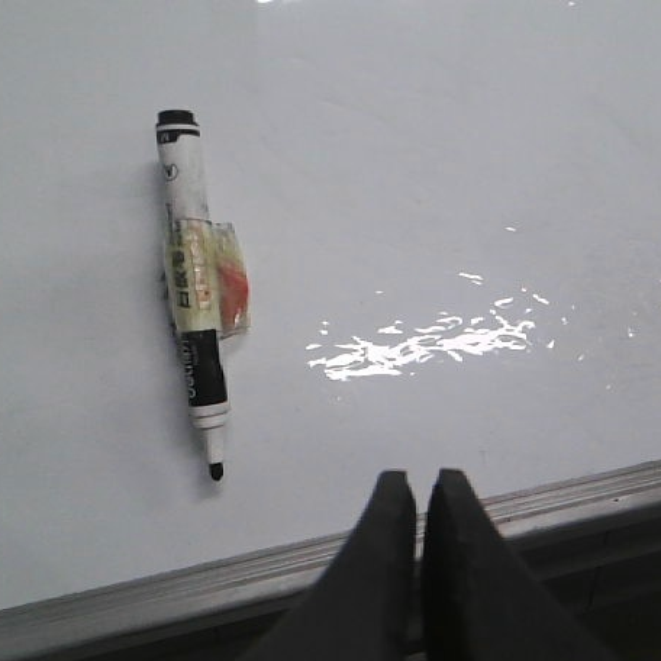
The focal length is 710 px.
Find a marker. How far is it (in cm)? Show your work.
Position in the image: (190, 261)
Opposite edges: (171, 111), (217, 479)
Span in pixels = sqrt((217 - 171)^2 + (479 - 111)^2) = 371 px
True span: about 13.4 cm
Distance = focal length * true span / span in pixels = 710 * 13.4 / 371 = 25.6 cm
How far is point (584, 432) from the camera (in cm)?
31.6
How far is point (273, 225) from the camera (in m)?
0.287
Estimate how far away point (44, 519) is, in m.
0.268
